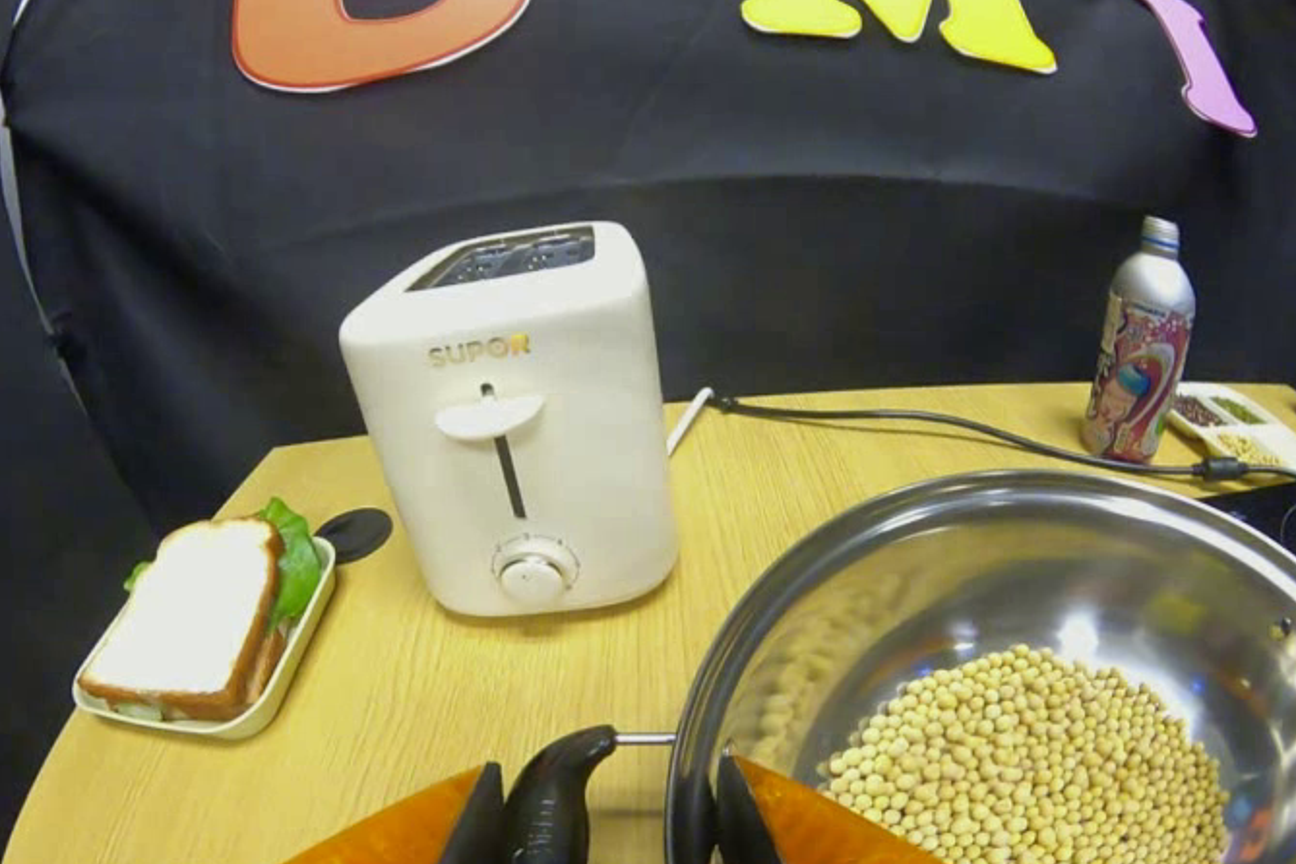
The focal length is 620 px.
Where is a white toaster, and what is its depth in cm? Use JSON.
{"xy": [498, 349], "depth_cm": 19.1}
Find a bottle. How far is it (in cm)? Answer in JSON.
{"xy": [1136, 382], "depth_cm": 29.1}
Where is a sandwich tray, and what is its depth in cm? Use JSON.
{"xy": [248, 721], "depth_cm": 21.4}
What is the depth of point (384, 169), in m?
0.404
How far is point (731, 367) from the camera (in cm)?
53.9
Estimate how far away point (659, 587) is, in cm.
28.8
